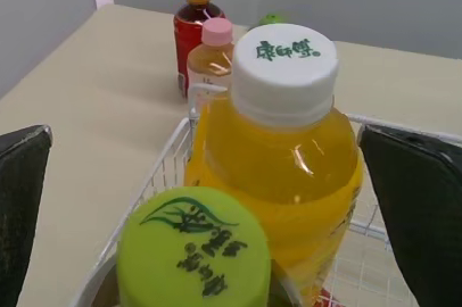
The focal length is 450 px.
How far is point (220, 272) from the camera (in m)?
0.072
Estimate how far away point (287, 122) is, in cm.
12.1
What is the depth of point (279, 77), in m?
0.116
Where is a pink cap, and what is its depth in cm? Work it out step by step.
Pixel: (217, 27)
Edges: (201, 32), (231, 32)
Apparent span = 231 - 201 = 30 px
Physical span ≈ 2.9 cm
Distance from the camera = focal length × physical span / apparent span = 450 × 2.9 / 30 = 43.5 cm
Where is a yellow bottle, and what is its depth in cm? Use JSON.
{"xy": [273, 143], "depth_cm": 12.7}
